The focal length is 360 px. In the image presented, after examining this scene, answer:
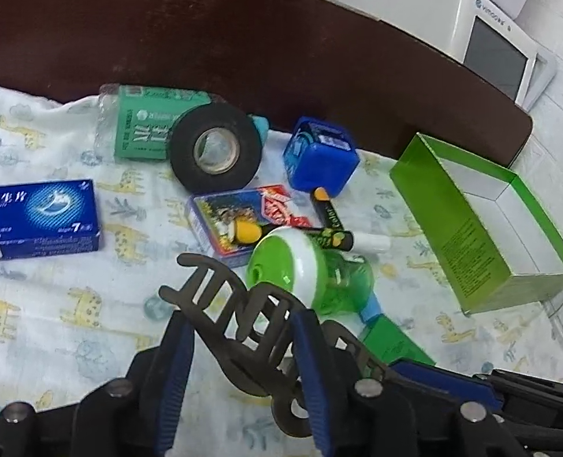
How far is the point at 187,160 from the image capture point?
0.845 feet

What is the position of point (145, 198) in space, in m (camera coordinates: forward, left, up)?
(0.259, 0.104, 0.023)

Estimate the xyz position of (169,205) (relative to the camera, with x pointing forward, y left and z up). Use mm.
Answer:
(264, 86, 18)

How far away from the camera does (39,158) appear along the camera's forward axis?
0.241 meters

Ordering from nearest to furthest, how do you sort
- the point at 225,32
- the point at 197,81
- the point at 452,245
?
1. the point at 225,32
2. the point at 197,81
3. the point at 452,245

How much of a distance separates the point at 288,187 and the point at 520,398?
26.3 centimetres

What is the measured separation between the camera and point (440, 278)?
1.108ft

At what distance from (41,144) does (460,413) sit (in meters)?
0.333

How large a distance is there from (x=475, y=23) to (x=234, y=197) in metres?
0.398

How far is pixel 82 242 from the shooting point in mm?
199

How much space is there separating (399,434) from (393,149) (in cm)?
40.0

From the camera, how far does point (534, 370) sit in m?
0.298

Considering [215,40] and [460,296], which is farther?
[460,296]

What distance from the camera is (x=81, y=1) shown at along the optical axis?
0.690 ft

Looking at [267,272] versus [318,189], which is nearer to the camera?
[267,272]

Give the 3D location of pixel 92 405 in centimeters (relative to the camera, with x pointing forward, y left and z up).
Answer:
(6.6, 4.2, -4.1)

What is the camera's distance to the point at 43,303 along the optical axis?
171mm

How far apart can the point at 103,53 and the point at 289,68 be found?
17.1 centimetres

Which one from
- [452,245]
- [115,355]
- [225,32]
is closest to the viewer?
[115,355]

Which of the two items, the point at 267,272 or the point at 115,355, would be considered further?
the point at 267,272

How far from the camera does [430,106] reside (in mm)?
381

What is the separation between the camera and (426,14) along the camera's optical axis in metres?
0.400

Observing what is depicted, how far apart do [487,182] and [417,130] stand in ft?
0.646
